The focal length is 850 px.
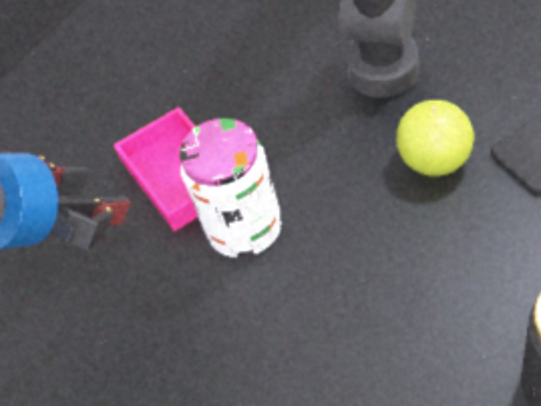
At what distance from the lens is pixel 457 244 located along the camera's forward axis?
2.673 feet

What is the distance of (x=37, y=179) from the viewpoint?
67.2 cm

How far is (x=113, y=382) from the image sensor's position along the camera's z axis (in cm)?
79.3

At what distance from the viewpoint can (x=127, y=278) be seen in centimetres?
85.9

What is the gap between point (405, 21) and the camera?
0.867m
